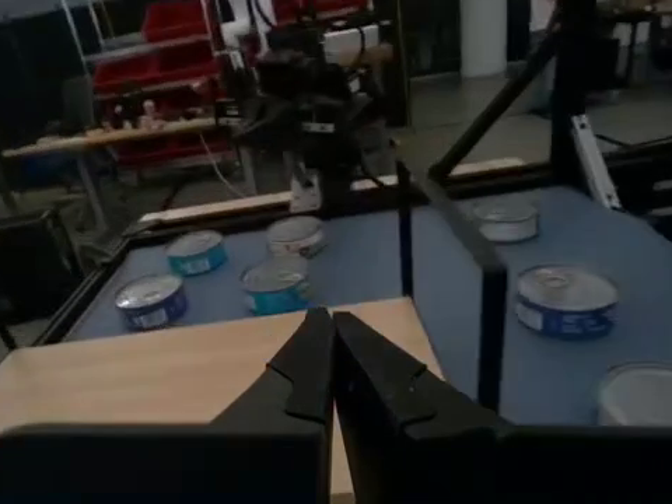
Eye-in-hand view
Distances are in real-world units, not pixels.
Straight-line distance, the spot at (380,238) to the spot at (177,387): 38 centimetres.
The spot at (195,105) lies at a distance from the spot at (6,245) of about 150 centimetres.
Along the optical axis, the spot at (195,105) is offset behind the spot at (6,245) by 91 centimetres.
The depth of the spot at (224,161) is 350 centimetres.
